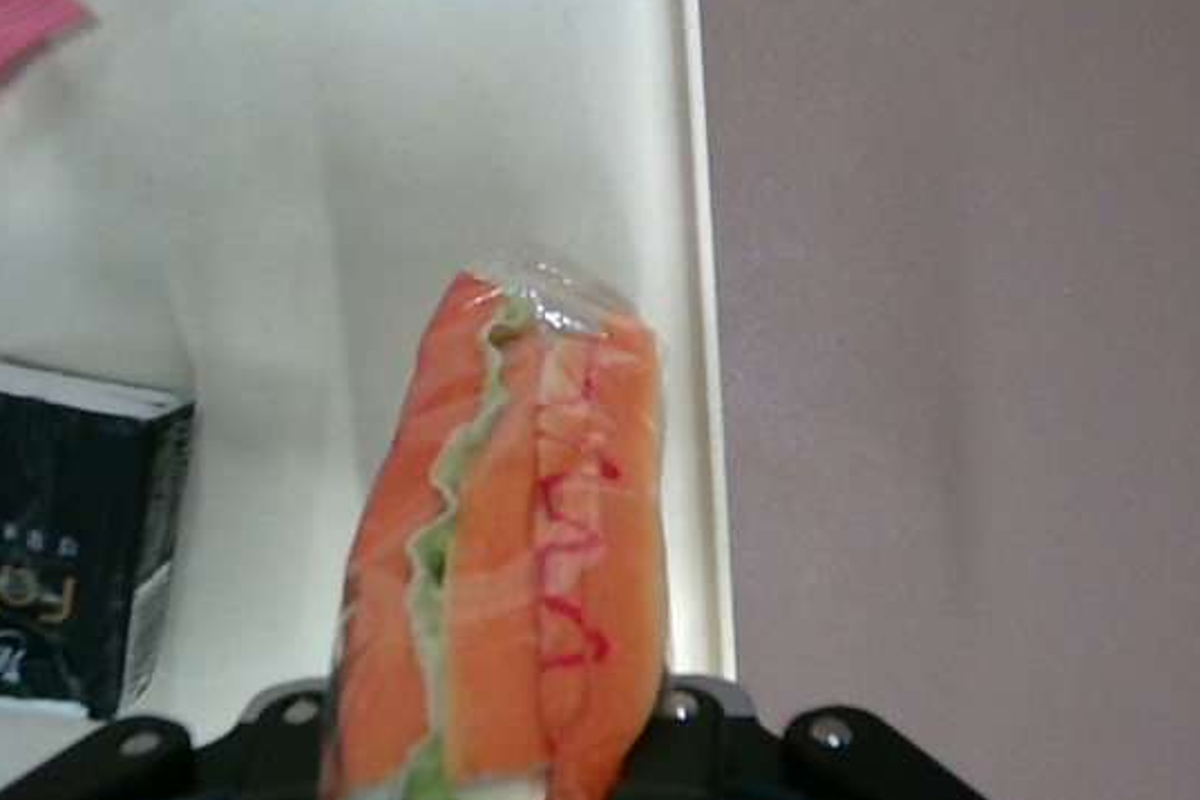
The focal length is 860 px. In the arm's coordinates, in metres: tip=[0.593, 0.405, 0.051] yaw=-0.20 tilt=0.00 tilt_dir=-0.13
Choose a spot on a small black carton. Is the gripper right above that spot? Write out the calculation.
Small black carton: pixel (30, 546)
Spot straight below the gripper: (533, 522)
Error right in the image ≈ -0.106 m
Error up in the image ≈ 0.007 m, ignoring height (the point only appears below the landing spot because of the viewpoint)
Image right, in the arm's axes = (cos(yaw), sin(yaw)) = (cos(-0.20), sin(-0.20)) = (0.980, -0.199)
Image up, in the arm's axes = (-sin(yaw), cos(yaw)) = (0.199, 0.980)
Move = error right × image right + error up × image up = -0.106 × (0.980, -0.199) + 0.007 × (0.199, 0.980) = (-0.102, 0.028) m
Goal = tip + move = (0.593, 0.405) + (-0.102, 0.028) = (0.491, 0.433) m
Length of the move = √((-0.102)² + 0.028²) = 0.106 m
Lined up (within 0.02 m)? 0.106 ≥ 0.02, so no
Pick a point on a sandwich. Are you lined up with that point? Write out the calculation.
Sandwich: pixel (510, 568)
Spot straight below the gripper: (533, 522)
Error right in the image ≈ 0.002 m
Error up in the image ≈ 0.028 m, ignoring height (the point only appears below the landing spot because of the viewpoint)
Image right, in the arm's axes = (cos(yaw), sin(yaw)) = (cos(-0.20), sin(-0.20)) = (0.980, -0.199)
Image up, in the arm's axes = (-sin(yaw), cos(yaw)) = (0.199, 0.980)
Move = error right × image right + error up × image up = 0.002 × (0.980, -0.199) + 0.028 × (0.199, 0.980) = (0.008, 0.027) m
Goal = tip + move = (0.593, 0.405) + (0.008, 0.027) = (0.601, 0.432) m
Length of the move = √(0.008² + 0.027²) = 0.028 m
Lined up (within 0.02 m)? 0.028 ≥ 0.02, so no
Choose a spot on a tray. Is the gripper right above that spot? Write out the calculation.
Tray: pixel (410, 65)
Spot straight below the gripper: (533, 522)
Error right in the image ≈ -0.025 m
Error up in the image ≈ 0.109 m
Image right, in the arm's axes = (cos(yaw), sin(yaw)) = (cos(-0.20), sin(-0.20)) = (0.980, -0.199)
Image up, in the arm's axes = (-sin(yaw), cos(yaw)) = (0.199, 0.980)
Move = error right × image right + error up × image up = -0.025 × (0.980, -0.199) + 0.109 × (0.199, 0.980) = (-0.003, 0.112) m
Goal = tip + move = (0.593, 0.405) + (-0.003, 0.112) = (0.590, 0.517) m
Length of the move = √((-0.003)² + 0.112²) = 0.112 m
Lined up (within 0.02 m)? 0.112 ≥ 0.02, so no
